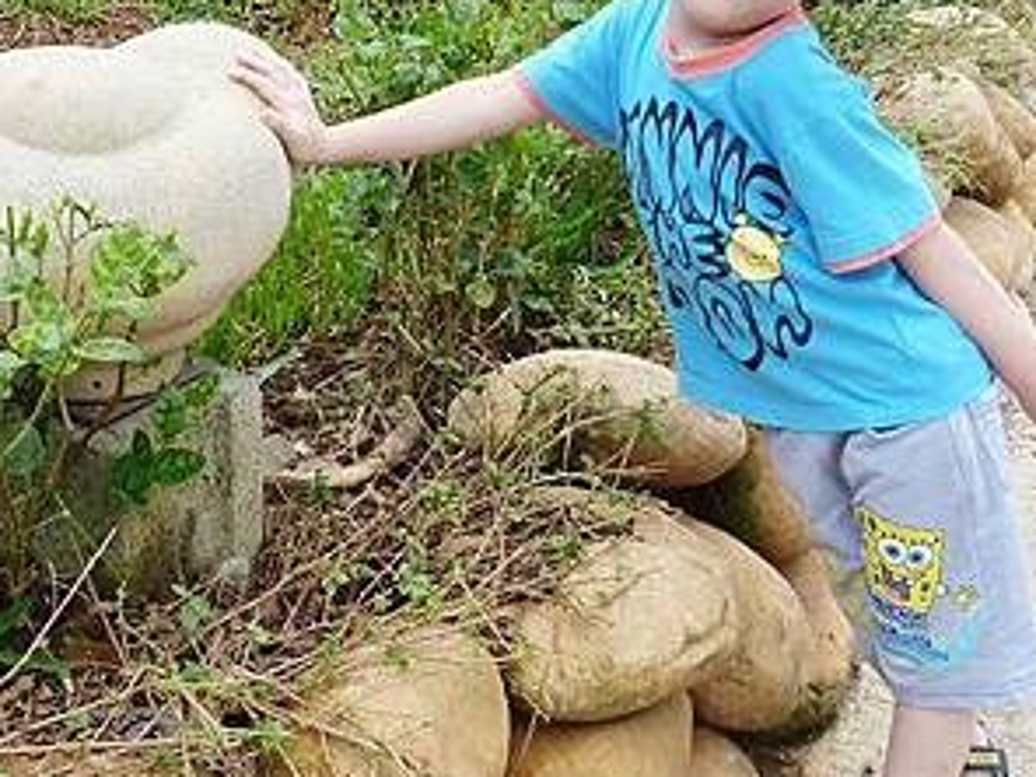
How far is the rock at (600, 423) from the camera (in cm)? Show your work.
Edge pixels: (462, 391), (744, 456)
True span ≈ 36.0 cm
Span in pixels = √((744 - 462)² + (456 - 391)²) = 289 px
Focal length ≈ 1930 px
Distance from the camera = focal length × true span / span in pixels = 1930 × 36.0 / 289 = 240.4 cm
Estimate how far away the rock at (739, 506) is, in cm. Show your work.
Edge pixels: (726, 472), (805, 555)
True span ≈ 15.5 cm
Span in pixels = √((805 - 726)² + (555 - 472)²) = 115 px
Distance from the camera = focal length × true span / span in pixels = 1930 × 15.5 / 115 = 260.1 cm
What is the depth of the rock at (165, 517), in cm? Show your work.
Edge pixels: (39, 537), (264, 537)
True span ≈ 23.4 cm
Span in pixels = 264 - 39 = 225 px
Distance from the camera = focal length × true span / span in pixels = 1930 × 23.4 / 225 = 200.7 cm
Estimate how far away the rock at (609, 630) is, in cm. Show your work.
Edge pixels: (529, 711), (712, 555)
True span ≈ 26.4 cm
Span in pixels = √((712 - 529)² + (711 - 555)²) = 240 px
Distance from the camera = focal length × true span / span in pixels = 1930 × 26.4 / 240 = 212.3 cm
